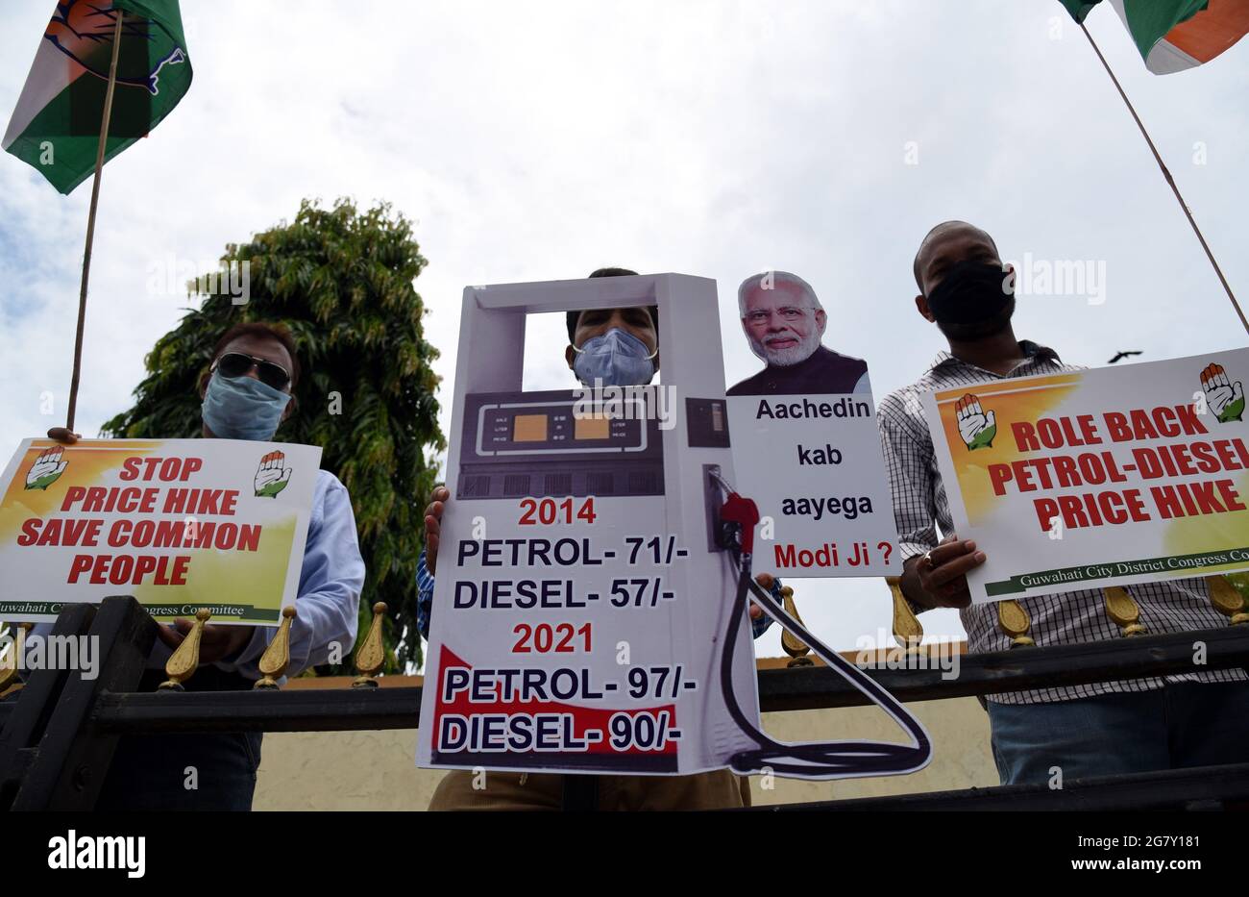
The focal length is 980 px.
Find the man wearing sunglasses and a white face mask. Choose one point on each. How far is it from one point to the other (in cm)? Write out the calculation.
Man wearing sunglasses: at (238, 649), depth ≈ 155.5 cm
White face mask: at (615, 360), depth ≈ 170.1 cm
Gap in the image plane ≈ 75.7 cm
Depth gap = 170.1 - 155.5 = 14.6 cm
Distance = √(gap in the image plane² + depth gap²) = √(75.7² + 14.6²) = 77.1 cm
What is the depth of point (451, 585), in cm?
130.9
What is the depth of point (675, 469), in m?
1.340
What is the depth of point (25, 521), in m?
1.475
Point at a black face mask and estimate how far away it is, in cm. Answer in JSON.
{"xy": [972, 292], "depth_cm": 193.1}
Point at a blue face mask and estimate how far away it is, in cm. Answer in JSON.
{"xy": [242, 409], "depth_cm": 195.1}
